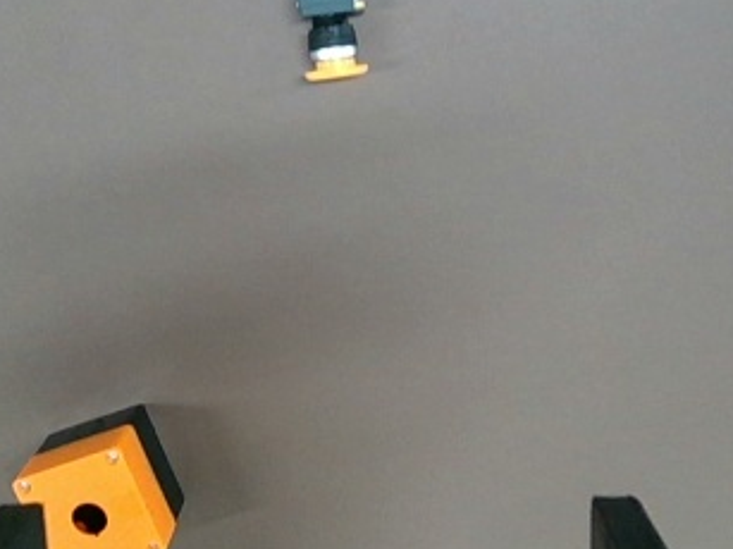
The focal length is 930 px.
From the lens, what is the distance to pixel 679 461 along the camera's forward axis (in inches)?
25.00

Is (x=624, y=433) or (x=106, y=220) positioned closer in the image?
(x=106, y=220)

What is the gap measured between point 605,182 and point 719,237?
8.4 cm

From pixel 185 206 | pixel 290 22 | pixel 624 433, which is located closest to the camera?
pixel 290 22

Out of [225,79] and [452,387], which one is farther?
[452,387]

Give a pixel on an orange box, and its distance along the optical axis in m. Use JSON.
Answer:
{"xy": [101, 502], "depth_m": 0.578}

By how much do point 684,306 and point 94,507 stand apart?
395 mm

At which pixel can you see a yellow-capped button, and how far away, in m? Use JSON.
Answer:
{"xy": [325, 8], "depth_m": 0.523}

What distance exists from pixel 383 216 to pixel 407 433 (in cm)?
15.1

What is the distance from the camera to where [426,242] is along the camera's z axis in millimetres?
592

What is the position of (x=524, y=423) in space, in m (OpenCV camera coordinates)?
(0.105, 0.098, 0.628)

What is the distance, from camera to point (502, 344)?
61.2 centimetres

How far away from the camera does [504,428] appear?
0.63m

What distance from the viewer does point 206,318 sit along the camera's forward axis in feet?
2.00

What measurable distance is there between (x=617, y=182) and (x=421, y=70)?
0.14m

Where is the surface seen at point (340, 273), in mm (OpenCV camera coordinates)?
(-17, -2, 599)

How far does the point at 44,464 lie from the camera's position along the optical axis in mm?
587

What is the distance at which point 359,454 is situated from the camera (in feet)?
2.09

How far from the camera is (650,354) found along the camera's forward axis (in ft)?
2.01
